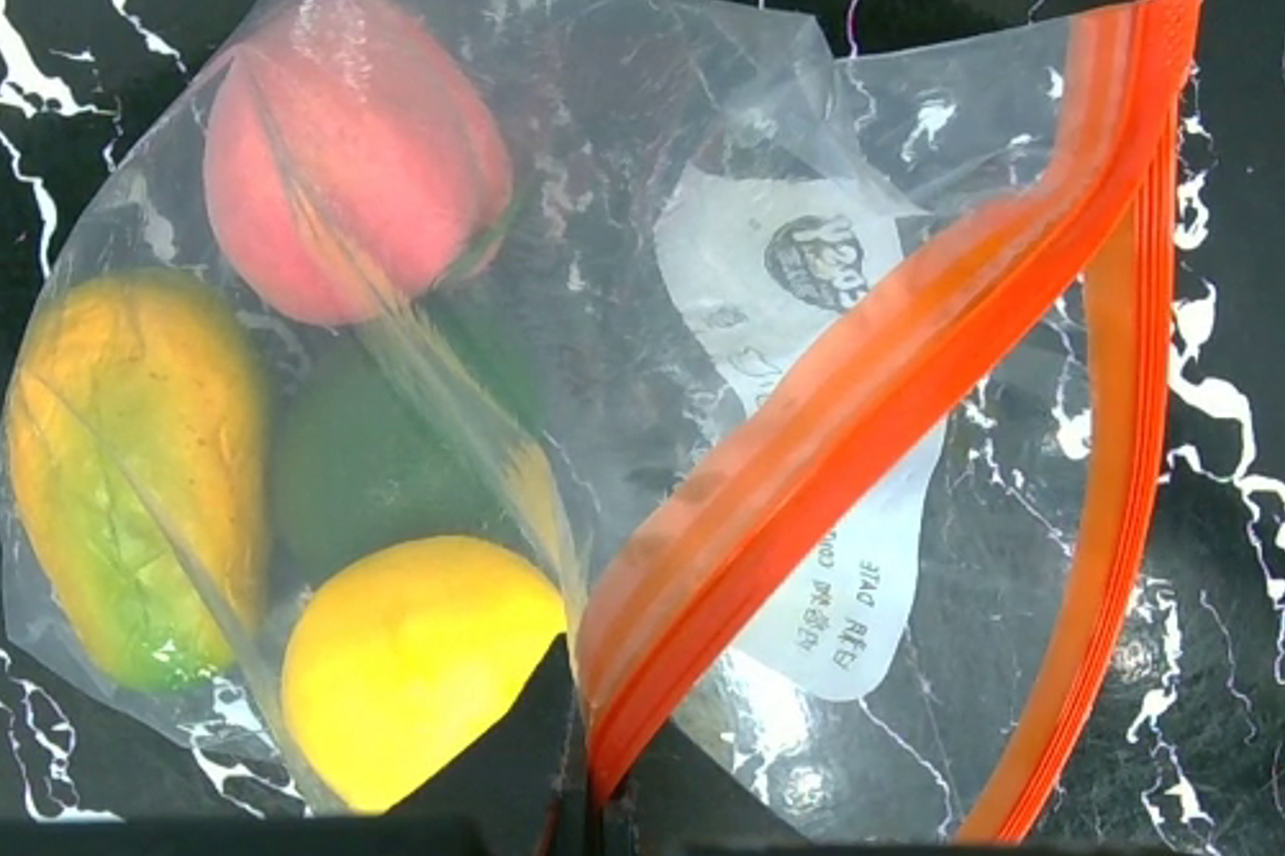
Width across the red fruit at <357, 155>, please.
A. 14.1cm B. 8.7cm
B
